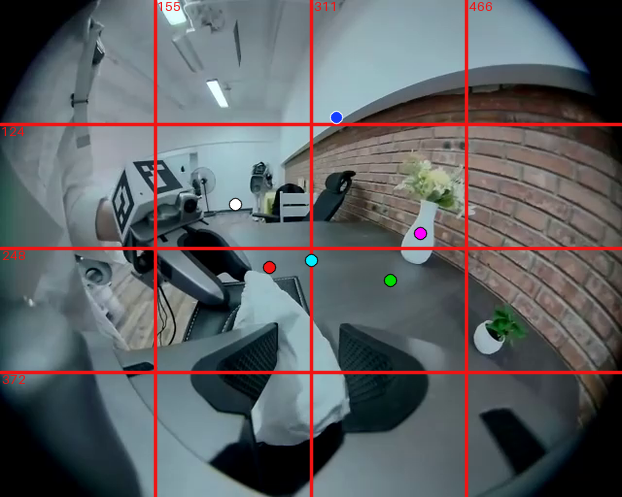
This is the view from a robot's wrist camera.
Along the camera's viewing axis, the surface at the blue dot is 844 millimetres out.
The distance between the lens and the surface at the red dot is 389 millimetres.
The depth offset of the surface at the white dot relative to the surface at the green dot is 3502 millimetres.
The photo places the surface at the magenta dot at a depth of 396 millimetres.
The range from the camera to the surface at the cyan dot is 429 millimetres.
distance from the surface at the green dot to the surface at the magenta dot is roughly 194 millimetres
